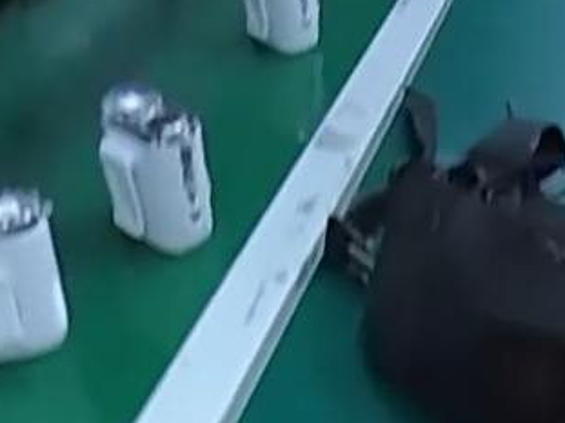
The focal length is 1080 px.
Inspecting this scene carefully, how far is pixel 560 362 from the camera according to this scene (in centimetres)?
45.7

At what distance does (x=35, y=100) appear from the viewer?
106.9 centimetres

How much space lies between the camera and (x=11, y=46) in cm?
105.4

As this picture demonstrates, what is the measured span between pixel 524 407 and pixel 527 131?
0.625 ft

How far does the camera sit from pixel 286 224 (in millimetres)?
661

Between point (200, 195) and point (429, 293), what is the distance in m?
0.192

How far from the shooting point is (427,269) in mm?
503

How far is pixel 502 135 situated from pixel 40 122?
57.8 cm

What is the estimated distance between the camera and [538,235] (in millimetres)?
503

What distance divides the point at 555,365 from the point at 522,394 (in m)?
0.028

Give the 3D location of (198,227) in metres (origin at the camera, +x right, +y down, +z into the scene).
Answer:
(-0.049, 0.010, 0.635)

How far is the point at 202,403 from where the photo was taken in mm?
525

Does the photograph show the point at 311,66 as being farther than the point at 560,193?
Yes

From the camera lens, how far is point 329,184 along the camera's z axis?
2.252 ft

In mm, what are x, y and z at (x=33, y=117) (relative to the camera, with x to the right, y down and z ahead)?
(-245, -93, 1059)

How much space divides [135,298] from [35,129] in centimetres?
42.2

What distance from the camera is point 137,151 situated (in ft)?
2.011

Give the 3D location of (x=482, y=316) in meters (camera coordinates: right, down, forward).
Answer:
(0.087, 0.046, 0.469)

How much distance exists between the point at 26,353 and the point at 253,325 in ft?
0.397
